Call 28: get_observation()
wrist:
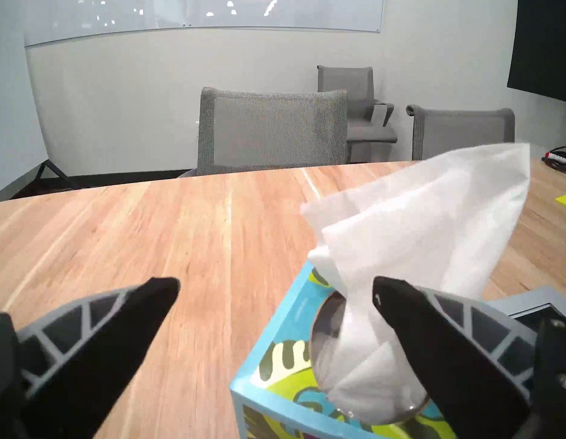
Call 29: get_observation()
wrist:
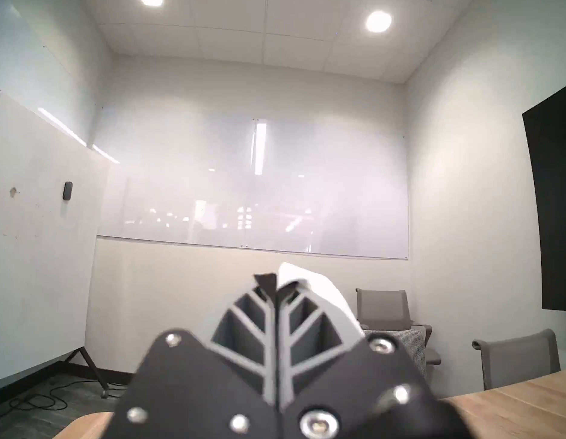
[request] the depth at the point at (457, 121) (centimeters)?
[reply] Roughly 198.0 cm
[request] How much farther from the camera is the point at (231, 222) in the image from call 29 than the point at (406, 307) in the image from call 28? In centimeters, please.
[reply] 236.4 cm
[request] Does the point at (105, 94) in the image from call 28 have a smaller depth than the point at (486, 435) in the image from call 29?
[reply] No
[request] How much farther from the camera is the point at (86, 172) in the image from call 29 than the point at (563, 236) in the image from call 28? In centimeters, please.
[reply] 150.6 cm
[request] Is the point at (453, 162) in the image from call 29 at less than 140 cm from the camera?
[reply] No
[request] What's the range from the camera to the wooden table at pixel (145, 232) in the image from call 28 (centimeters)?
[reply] Roughly 46.4 cm
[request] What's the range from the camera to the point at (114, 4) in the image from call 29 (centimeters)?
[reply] Roughly 200.8 cm
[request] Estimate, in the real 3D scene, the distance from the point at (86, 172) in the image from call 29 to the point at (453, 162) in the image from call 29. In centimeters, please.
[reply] Roughly 266.5 cm
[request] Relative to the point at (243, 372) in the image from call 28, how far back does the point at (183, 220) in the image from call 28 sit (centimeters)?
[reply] Roughly 36.9 cm
